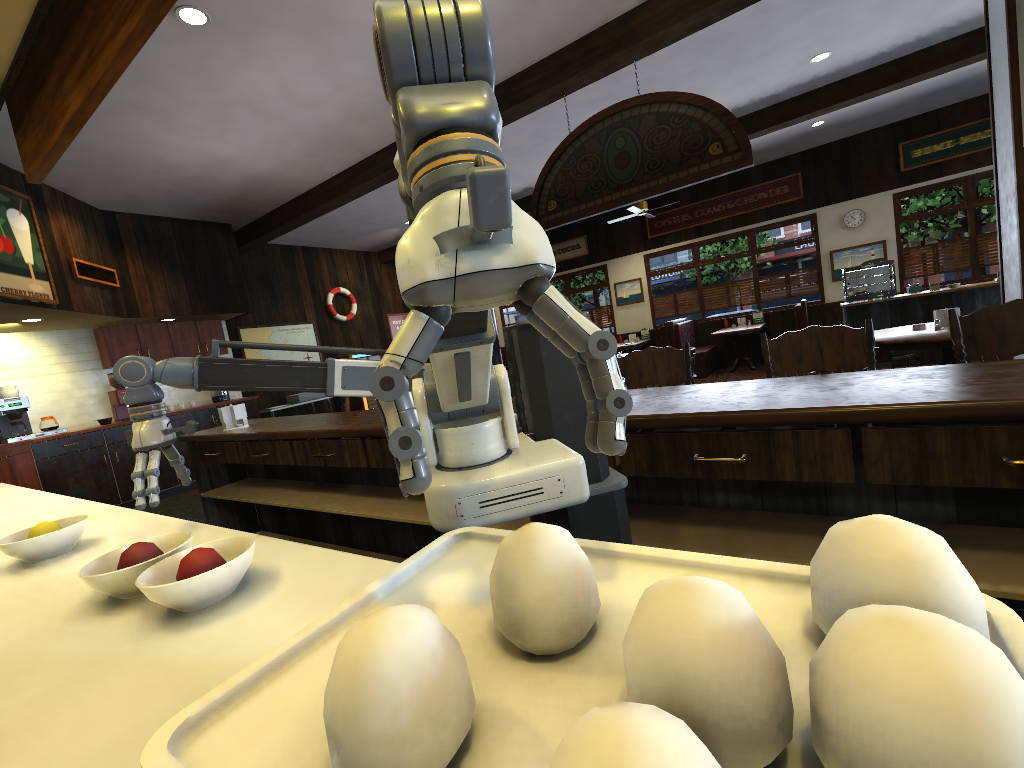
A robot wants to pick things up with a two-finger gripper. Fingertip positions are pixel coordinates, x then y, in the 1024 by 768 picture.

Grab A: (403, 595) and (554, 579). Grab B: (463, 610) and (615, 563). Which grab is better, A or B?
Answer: B

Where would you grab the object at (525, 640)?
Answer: [[462, 601], [624, 578]]

